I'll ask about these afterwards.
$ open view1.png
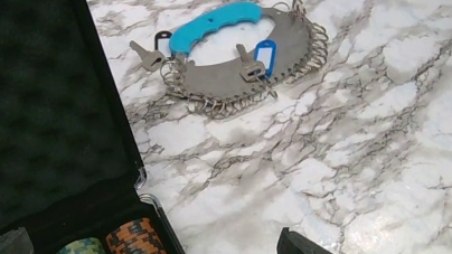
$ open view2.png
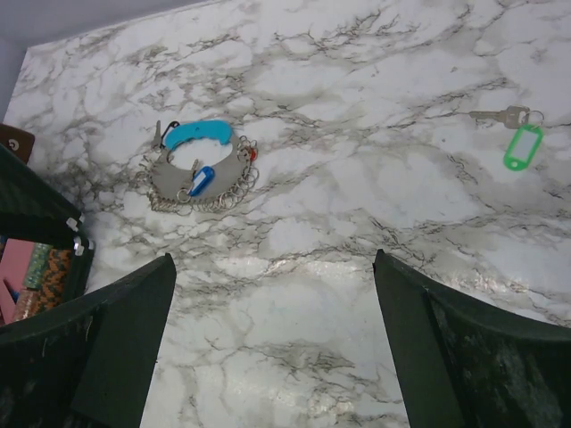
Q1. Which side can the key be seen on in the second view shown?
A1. right

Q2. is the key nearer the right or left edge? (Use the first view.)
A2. left

